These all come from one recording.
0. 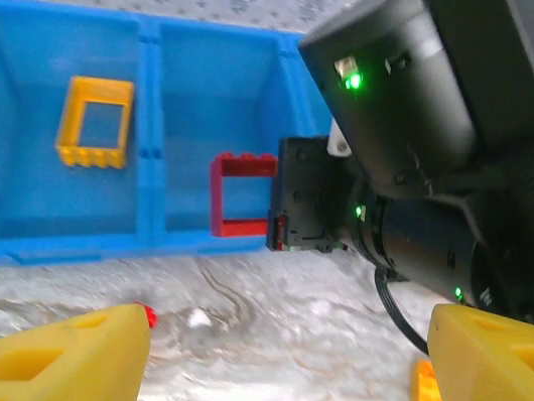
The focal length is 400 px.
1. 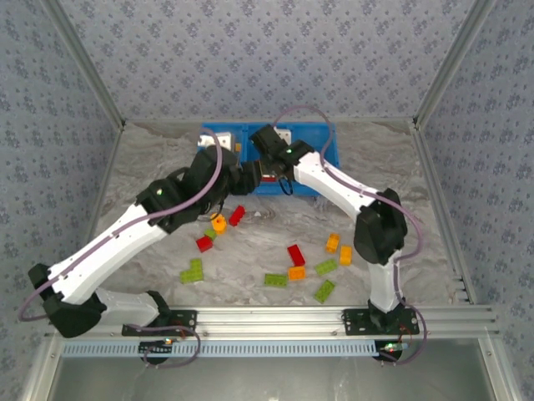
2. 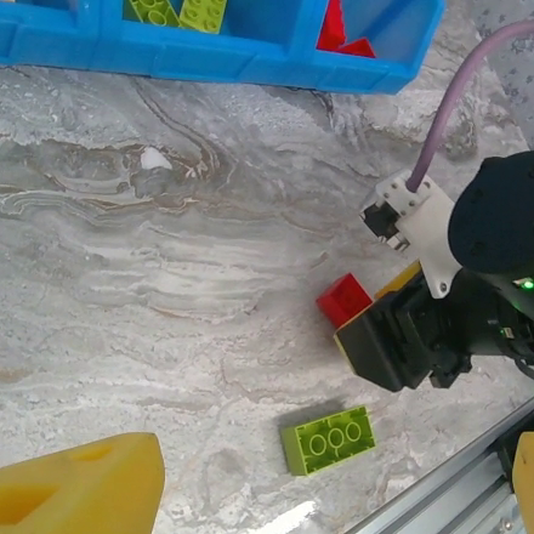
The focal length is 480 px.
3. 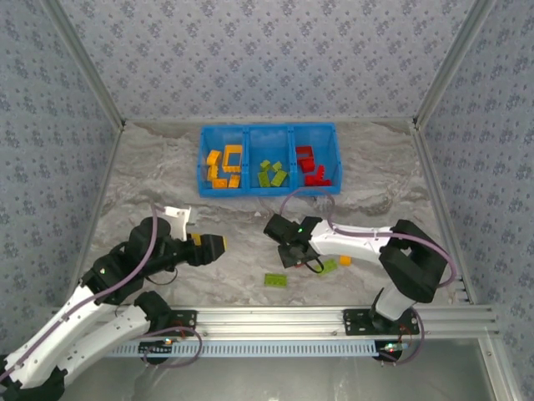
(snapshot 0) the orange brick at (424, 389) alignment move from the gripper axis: 0.144 m right and 0.304 m down
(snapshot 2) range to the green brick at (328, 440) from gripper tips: 0.241 m
